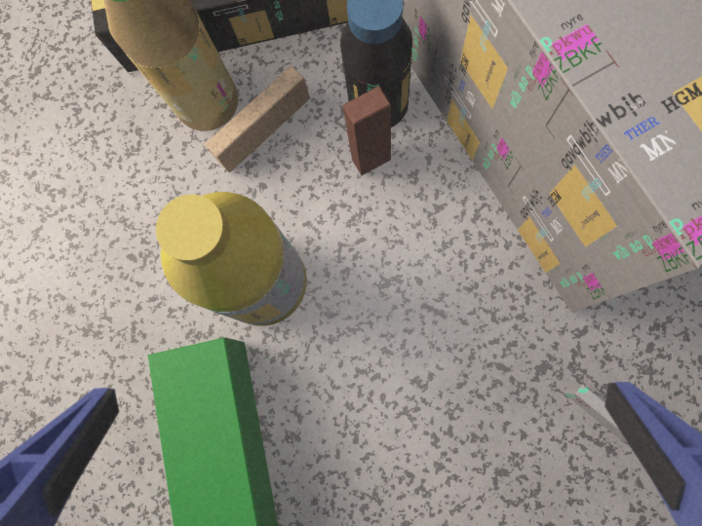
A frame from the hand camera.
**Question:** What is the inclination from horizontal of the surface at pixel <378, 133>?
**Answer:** 90°

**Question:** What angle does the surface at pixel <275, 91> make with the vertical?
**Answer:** 90°

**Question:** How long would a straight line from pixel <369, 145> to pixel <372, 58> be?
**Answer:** 2 inches

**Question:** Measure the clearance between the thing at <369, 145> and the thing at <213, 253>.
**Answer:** 3 inches

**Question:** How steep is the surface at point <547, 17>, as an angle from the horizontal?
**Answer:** 0°

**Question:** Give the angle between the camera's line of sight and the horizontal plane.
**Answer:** 79°

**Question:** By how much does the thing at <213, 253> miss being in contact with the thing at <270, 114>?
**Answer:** 2 inches

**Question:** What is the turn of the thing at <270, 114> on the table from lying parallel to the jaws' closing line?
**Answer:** 43°

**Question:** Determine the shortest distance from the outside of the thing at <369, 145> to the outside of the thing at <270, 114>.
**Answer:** 2 inches

